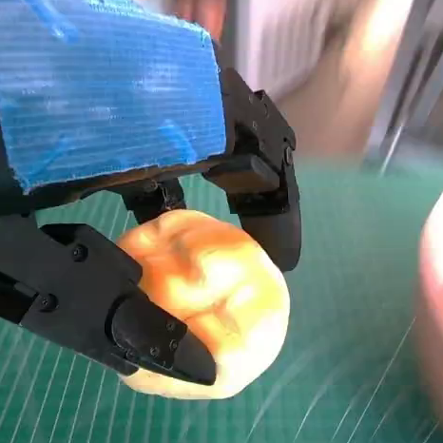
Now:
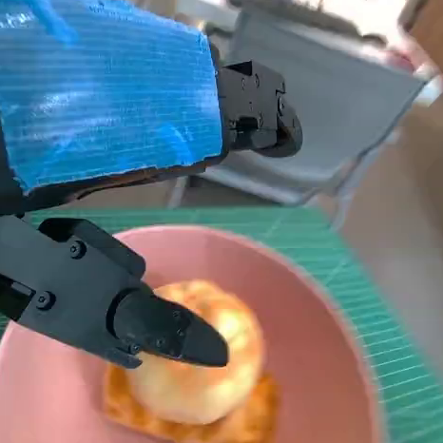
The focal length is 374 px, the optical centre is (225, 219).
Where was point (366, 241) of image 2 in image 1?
out of view
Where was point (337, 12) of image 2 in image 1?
out of view
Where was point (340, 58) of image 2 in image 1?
out of view
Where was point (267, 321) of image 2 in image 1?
out of view
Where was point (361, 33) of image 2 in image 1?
out of view
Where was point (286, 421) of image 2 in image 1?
out of view
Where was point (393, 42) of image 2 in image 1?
out of view
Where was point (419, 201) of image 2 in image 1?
out of view
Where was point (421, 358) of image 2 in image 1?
out of view
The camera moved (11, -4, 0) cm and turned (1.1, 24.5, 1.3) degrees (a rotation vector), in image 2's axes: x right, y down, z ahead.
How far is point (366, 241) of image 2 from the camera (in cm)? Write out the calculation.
Match in image 1: out of view, so can't triangulate
Estimated depth ≈ 160.3 cm
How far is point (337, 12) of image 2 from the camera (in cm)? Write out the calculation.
Match in image 1: out of view, so can't triangulate
Estimated depth ≈ 116.8 cm
